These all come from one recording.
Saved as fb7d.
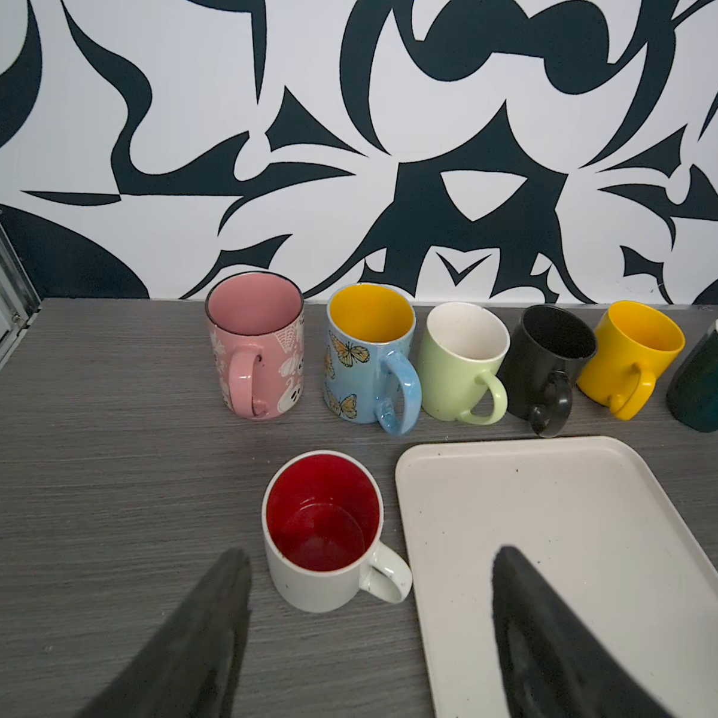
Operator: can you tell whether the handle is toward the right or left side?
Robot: right
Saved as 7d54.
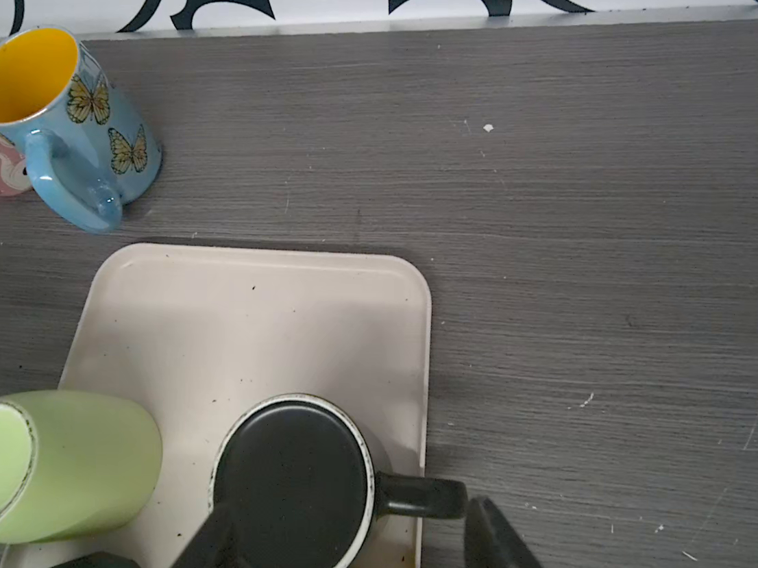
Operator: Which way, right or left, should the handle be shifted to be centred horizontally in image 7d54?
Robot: right
